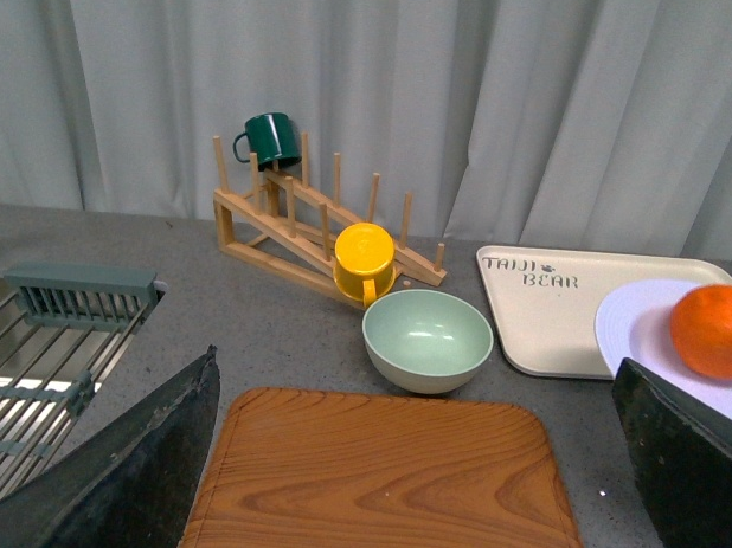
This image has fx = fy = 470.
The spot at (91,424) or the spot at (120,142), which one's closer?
spot at (91,424)
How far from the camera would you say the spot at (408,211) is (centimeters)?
64.5
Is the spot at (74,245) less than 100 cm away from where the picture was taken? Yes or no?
Yes
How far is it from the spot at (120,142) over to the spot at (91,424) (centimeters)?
45.7
